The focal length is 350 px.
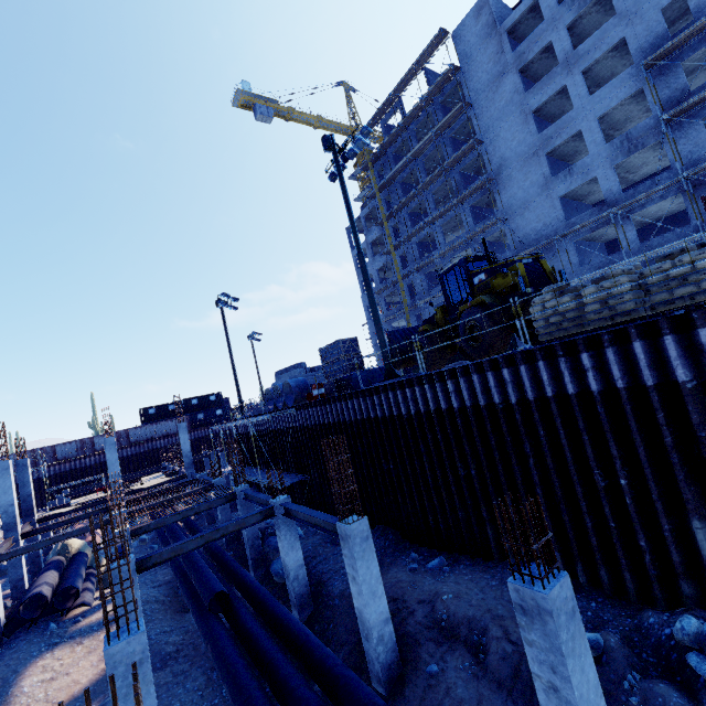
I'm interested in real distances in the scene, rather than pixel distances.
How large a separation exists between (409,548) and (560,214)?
29.3 meters

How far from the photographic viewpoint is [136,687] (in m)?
2.46

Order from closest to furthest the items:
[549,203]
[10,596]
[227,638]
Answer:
[227,638]
[10,596]
[549,203]

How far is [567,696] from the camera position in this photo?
15.3ft

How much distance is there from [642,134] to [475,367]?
88.9 feet

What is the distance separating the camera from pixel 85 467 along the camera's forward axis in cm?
4481

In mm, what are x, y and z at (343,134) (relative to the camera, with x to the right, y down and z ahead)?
(-1756, -41018, 66125)

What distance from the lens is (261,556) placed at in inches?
662

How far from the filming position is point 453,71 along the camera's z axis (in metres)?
33.9

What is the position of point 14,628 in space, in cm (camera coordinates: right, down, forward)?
(-1527, 1243, 1594)

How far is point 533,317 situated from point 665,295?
9.48ft

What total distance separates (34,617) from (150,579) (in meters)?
4.73

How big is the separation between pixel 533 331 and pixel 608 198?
21267mm

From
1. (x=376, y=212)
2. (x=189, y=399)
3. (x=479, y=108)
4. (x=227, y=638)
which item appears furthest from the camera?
(x=189, y=399)

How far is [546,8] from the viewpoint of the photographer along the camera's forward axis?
93.4ft

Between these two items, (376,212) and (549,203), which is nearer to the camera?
(549,203)

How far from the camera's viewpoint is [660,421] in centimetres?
704

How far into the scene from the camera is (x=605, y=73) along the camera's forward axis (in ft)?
94.2

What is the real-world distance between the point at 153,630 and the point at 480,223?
127ft

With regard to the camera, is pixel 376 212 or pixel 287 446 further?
pixel 376 212

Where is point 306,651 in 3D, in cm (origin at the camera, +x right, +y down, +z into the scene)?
(-119, 756, 895)

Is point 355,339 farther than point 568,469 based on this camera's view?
Yes

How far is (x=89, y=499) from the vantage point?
2686 cm
